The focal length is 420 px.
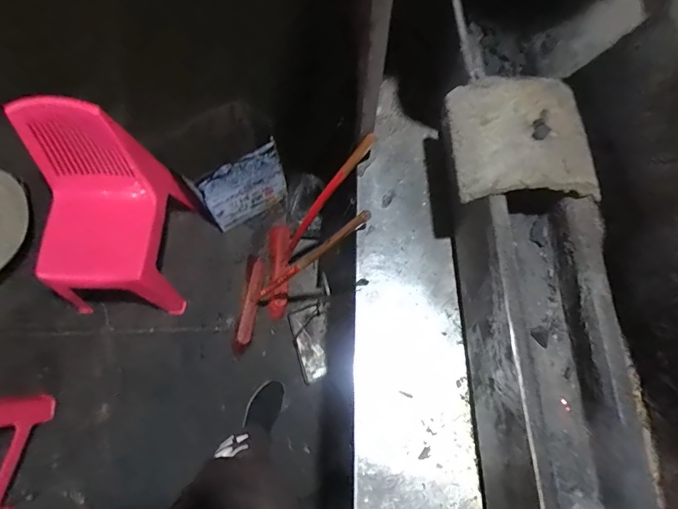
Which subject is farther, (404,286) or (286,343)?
(286,343)

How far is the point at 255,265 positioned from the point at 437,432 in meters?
0.985

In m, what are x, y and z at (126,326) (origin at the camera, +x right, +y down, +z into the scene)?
(-0.748, 0.256, 1.496)

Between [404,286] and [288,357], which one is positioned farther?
[288,357]

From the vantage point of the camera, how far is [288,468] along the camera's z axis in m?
1.379

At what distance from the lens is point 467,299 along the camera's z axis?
742 mm

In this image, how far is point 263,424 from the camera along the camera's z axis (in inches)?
56.49

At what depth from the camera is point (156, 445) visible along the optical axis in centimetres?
148.3

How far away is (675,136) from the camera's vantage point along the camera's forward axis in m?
0.674

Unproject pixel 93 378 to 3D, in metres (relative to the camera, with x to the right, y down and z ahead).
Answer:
(-0.870, 0.440, 1.503)

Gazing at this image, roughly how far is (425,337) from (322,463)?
0.836m

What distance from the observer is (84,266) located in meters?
1.287

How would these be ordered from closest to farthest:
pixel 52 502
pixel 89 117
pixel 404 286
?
1. pixel 404 286
2. pixel 89 117
3. pixel 52 502

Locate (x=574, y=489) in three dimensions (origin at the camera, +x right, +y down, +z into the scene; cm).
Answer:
(31.8, 31.8, 57.4)

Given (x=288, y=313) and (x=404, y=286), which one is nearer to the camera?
(x=404, y=286)

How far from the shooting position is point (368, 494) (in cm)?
68.3

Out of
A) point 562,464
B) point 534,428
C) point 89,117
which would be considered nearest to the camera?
point 534,428

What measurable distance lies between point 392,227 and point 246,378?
0.919 meters

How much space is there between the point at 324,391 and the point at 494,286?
0.944 m

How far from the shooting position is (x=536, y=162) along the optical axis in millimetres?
636

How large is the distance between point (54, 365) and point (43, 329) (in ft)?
0.439

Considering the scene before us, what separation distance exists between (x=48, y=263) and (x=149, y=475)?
78.3cm

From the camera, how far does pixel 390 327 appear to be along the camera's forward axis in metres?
0.787
